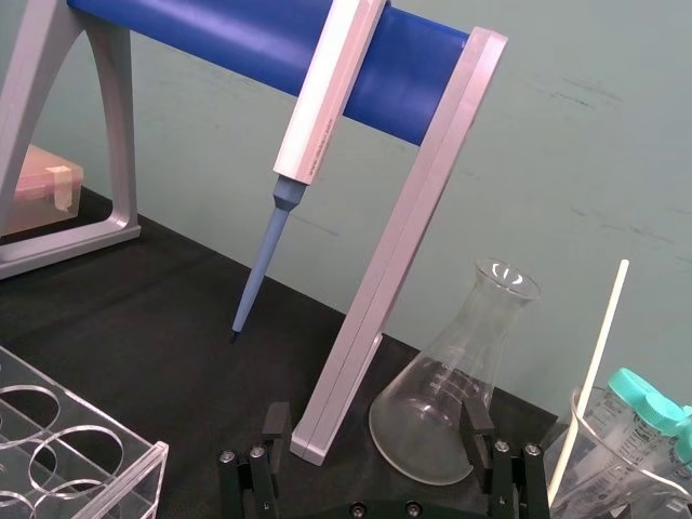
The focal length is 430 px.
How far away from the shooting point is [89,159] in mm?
844

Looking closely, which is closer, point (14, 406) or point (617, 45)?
point (14, 406)

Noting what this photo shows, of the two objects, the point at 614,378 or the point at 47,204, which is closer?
the point at 614,378

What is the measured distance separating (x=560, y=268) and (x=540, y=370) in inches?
6.60

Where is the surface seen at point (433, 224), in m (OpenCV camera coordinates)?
(0.124, -0.063, 0.639)

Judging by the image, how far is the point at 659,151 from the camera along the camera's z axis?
51.8cm

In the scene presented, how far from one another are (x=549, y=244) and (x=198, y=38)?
20.12 inches

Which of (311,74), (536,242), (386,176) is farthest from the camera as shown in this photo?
(386,176)

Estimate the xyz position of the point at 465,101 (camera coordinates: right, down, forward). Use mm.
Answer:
(63, -91, 234)

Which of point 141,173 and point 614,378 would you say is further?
point 141,173

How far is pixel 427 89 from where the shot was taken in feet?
0.798

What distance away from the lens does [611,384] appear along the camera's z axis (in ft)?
0.900

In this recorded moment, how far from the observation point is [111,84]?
1.139ft

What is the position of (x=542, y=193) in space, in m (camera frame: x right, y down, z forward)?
(0.261, -0.100, 0.576)

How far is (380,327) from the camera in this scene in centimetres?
26.0

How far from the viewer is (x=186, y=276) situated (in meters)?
0.417

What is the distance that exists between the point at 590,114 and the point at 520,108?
84 millimetres

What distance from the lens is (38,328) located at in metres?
0.300

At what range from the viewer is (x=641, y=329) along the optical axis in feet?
1.935

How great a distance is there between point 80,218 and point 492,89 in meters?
0.517

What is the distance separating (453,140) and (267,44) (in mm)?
128

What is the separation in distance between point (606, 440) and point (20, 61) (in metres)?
0.452

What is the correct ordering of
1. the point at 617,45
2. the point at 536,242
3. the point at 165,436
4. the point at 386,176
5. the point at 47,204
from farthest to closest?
the point at 386,176
the point at 536,242
the point at 617,45
the point at 47,204
the point at 165,436
